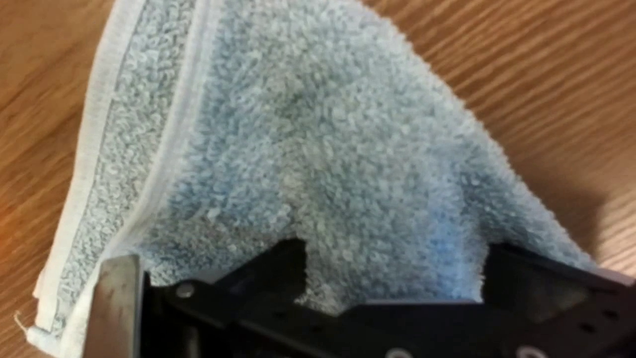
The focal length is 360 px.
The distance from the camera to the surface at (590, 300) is 3.3 inches.
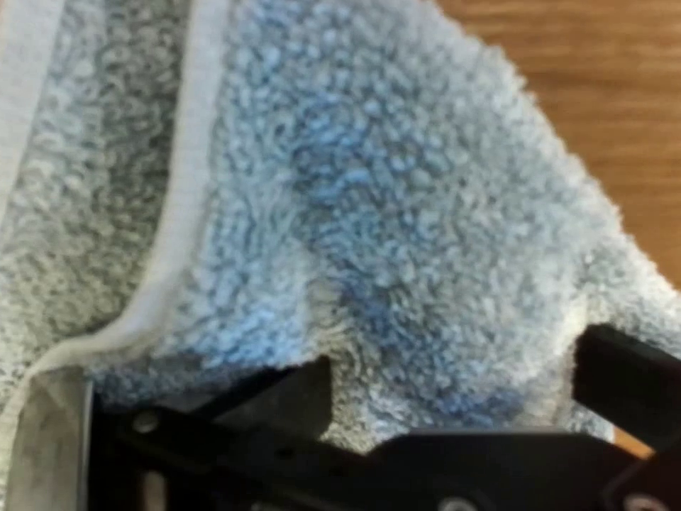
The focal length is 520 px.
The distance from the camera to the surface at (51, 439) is 3.4 inches.
